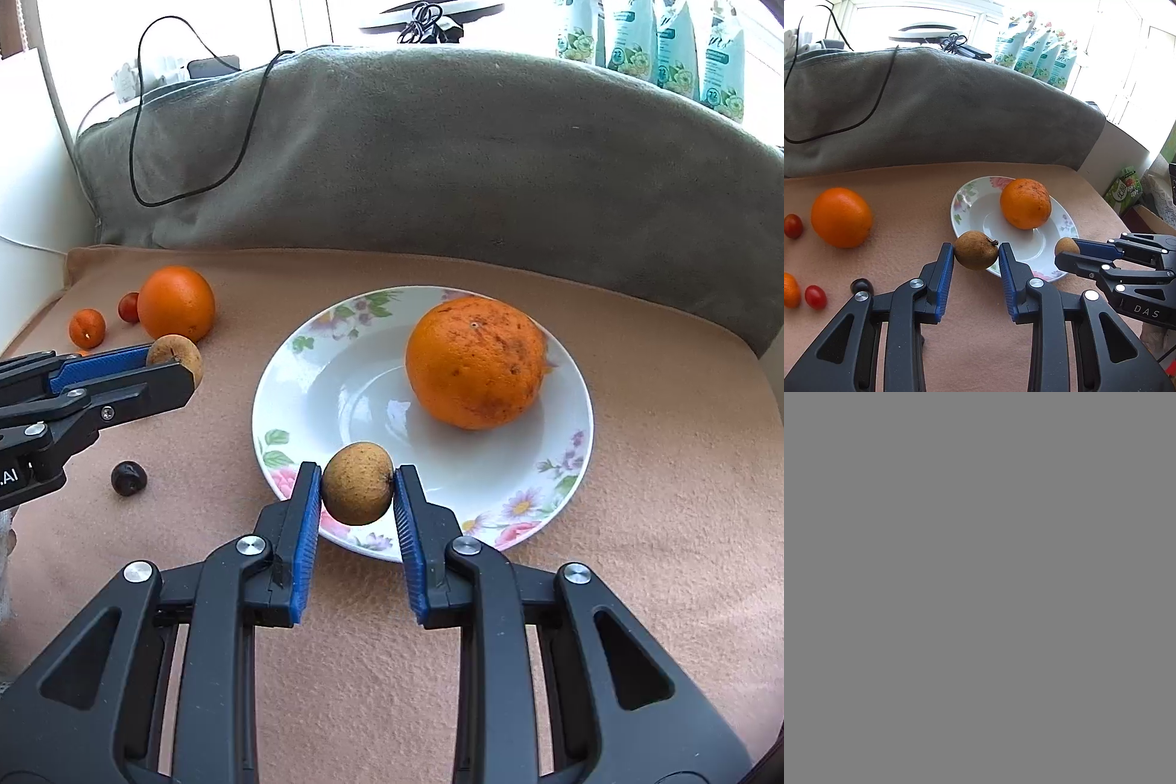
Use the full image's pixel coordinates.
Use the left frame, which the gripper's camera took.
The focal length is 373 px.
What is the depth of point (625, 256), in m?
0.21
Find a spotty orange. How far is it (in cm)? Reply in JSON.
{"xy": [476, 361], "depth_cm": 16.1}
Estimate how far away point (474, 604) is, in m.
0.06
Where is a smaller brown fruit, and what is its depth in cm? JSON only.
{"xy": [357, 492], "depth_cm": 10.8}
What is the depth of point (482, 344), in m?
0.16
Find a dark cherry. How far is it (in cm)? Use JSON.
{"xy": [127, 477], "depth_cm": 19.0}
